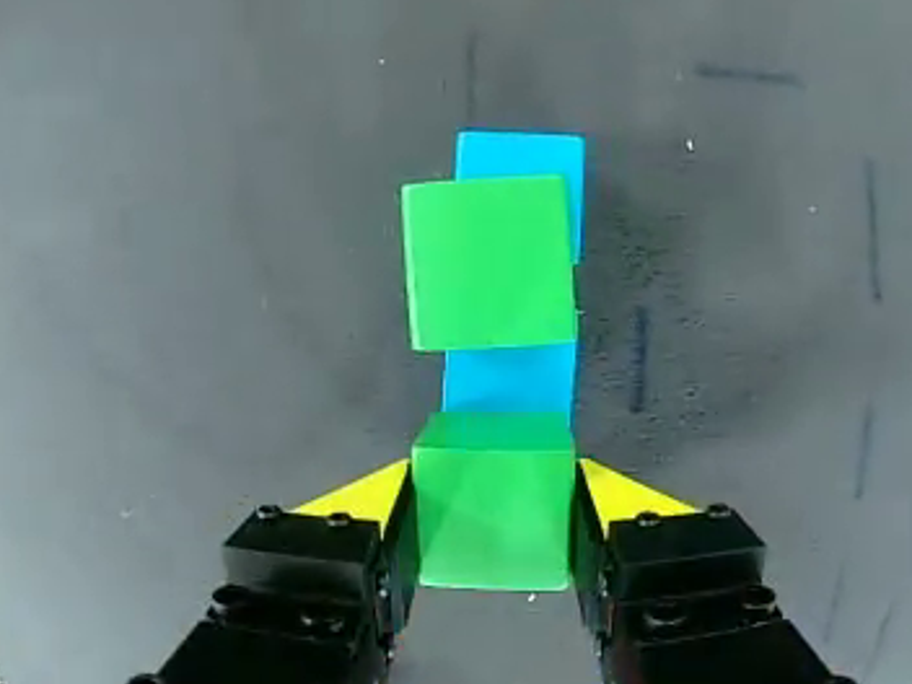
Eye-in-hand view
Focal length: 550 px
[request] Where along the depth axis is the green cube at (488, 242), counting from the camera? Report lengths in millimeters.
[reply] 94 mm
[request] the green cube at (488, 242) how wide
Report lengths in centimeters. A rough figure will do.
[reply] 3 cm
